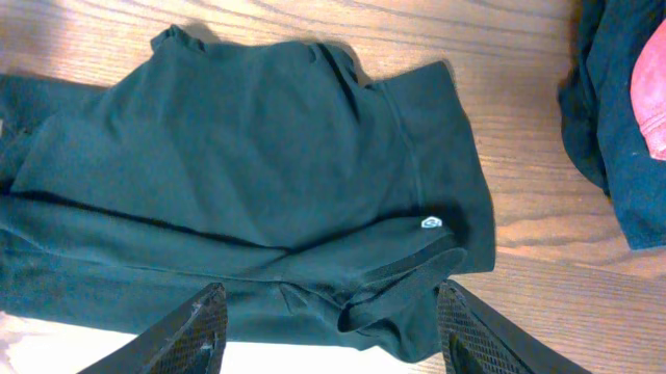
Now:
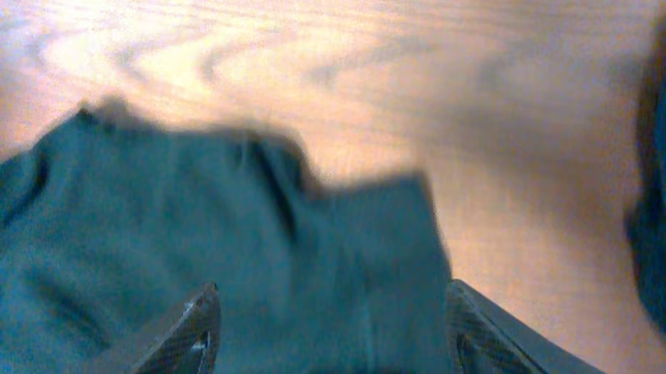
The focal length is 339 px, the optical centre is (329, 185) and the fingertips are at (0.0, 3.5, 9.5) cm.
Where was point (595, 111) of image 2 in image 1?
[545, 10]
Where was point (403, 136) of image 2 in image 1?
[423, 36]
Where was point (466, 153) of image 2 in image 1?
[469, 46]
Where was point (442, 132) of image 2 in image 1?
[449, 31]
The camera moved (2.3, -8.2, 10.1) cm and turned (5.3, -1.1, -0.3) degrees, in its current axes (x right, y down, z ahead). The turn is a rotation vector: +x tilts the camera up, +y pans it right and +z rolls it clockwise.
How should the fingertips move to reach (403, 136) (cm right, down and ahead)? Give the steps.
In image 1: (423, 36)
Lens distortion: small
Without the rotation = (423, 36) rotated by (-5.3, 1.1, 0.3) degrees = (427, 72)
Parallax in y = 72 - 136 = -64 px
Pixels from centre = 72 - 185 = -113 px
Depth = (focal length * move down - pixels from centre * move ahead) / parallax = (339 * (-8.2) - (-113) * 10.1) / (-64) = (-2779.8 - (-1141.3)) / (-64) = -1638.5 / (-64) = 25.6 cm
Right of the camera = (x - centre x) * depth / focal length = (403 - 329) * 25.6 / 339 = 5.6 cm
Down from the camera = (y - centre y) * depth / focal length = (136 - 185) * 25.6 / 339 = -3.7 cm
Offset = (right, down, depth) - fingertips = (5.6, -3.7, 25.6) - (0.0, 3.5, 9.5) = (5.6, -7.2, 16.1) cm
Between the fingers? no
